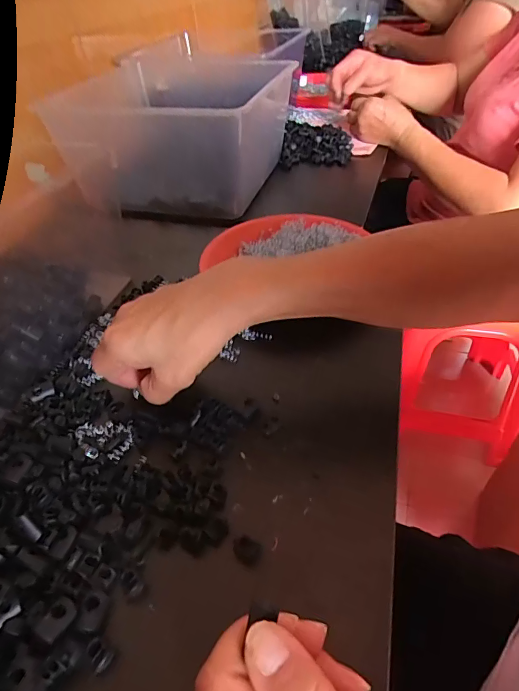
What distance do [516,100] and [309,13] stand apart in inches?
65.47

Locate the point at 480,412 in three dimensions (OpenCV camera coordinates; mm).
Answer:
(661, 201, 1244)

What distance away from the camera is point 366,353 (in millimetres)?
388

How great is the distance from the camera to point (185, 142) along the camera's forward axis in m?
0.51

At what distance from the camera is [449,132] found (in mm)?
1249

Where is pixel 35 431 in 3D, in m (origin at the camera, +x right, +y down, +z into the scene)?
(-0.169, 0.065, 0.315)

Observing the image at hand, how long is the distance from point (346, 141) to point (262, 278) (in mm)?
640

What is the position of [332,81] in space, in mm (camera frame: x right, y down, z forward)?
(146, -533, 839)

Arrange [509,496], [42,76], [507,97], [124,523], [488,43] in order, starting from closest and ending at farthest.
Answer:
[124,523], [507,97], [509,496], [488,43], [42,76]

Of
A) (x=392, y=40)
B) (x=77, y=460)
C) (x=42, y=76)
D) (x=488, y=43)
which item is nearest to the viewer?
(x=77, y=460)

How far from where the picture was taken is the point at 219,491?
0.28 metres

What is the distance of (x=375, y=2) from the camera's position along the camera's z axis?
178.7cm

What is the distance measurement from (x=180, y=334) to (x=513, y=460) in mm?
789

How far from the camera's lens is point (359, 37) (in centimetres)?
167.2

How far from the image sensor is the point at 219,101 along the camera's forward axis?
2.590 feet

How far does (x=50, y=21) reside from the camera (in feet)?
3.62

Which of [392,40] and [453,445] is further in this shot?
[392,40]

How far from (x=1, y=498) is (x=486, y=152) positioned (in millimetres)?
809

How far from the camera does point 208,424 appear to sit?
12.47 inches

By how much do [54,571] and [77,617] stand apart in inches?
1.30

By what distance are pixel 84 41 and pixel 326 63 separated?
2.452 ft

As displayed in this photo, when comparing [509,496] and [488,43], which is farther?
[488,43]

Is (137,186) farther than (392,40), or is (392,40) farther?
(392,40)
